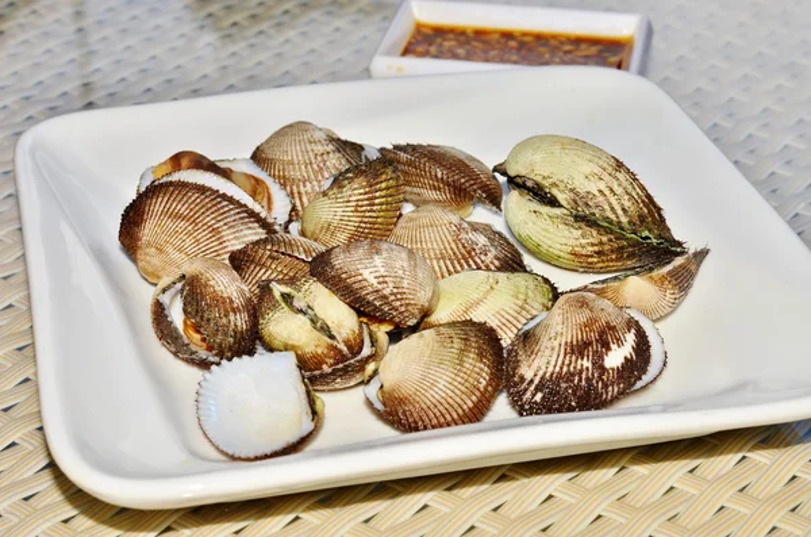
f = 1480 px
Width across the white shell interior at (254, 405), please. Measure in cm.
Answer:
3.3 centimeters
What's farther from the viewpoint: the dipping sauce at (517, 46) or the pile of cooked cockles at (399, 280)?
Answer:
the dipping sauce
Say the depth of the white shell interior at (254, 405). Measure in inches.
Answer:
17.4 inches
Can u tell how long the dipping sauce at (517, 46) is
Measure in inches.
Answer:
4.2 inches
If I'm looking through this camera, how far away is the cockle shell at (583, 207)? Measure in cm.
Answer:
52.2 centimeters
